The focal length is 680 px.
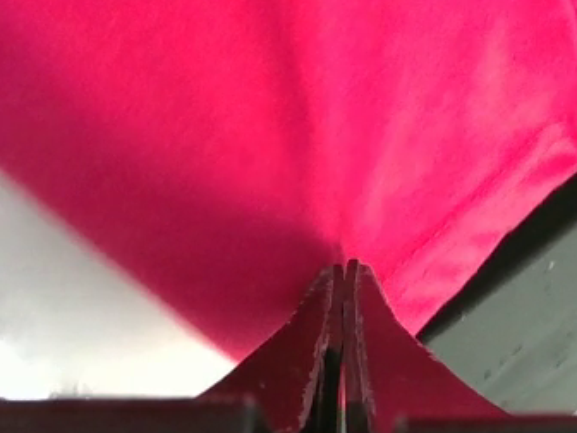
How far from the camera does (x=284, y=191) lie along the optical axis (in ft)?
0.436

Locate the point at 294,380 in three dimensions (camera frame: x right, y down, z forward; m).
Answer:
(0.001, 0.021, 0.087)

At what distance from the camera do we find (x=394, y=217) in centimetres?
15.3

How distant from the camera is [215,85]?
11.5 centimetres

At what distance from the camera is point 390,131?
0.141m

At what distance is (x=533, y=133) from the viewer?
0.530 ft

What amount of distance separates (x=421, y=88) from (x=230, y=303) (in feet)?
0.197

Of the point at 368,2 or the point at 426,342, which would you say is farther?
the point at 426,342

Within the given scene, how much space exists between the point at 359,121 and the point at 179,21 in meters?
0.044

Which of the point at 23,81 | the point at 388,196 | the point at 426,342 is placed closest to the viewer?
the point at 23,81

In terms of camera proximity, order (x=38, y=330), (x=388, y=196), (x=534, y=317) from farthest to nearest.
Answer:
1. (x=534, y=317)
2. (x=388, y=196)
3. (x=38, y=330)

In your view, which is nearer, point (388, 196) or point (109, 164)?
point (109, 164)

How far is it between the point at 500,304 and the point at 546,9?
95 millimetres

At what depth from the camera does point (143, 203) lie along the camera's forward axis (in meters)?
0.120

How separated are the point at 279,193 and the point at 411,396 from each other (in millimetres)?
60

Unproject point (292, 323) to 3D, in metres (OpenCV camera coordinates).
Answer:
(0.001, 0.018, 0.111)

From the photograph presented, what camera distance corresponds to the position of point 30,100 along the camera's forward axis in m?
0.101

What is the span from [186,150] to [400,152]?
50 millimetres

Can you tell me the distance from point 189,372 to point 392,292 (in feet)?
0.164

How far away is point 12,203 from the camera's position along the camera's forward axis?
10.7cm

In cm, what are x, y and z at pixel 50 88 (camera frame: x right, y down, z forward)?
(-3.5, -1.9, 10.2)

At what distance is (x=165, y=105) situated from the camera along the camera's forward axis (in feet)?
0.369

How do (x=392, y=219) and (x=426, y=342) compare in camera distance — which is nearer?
(x=392, y=219)
